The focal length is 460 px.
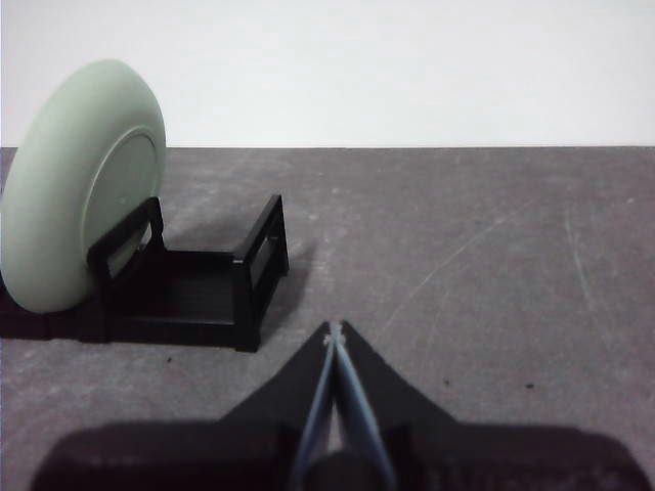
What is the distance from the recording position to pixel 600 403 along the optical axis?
0.289 meters

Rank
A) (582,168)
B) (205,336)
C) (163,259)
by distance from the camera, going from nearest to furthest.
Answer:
(205,336) → (163,259) → (582,168)

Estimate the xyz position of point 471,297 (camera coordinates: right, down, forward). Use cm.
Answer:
(11.5, 4.5, 39.2)

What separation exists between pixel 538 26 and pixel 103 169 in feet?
2.112

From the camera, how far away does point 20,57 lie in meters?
0.781

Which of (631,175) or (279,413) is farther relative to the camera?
(631,175)

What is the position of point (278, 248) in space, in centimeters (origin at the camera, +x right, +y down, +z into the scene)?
(-5.2, 0.4, 42.0)

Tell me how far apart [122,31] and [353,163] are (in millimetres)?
432

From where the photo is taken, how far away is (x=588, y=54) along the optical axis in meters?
0.688

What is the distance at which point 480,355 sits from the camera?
0.330 metres

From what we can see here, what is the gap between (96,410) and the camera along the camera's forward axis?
29.8 centimetres

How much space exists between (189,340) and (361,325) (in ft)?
0.434

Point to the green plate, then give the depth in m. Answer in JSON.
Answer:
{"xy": [77, 183], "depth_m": 0.290}

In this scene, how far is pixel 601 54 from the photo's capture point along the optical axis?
2.253 feet

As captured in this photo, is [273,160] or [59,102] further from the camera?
[273,160]

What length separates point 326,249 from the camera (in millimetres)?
477

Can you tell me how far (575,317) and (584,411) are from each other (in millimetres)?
98

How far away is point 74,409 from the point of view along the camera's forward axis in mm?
300
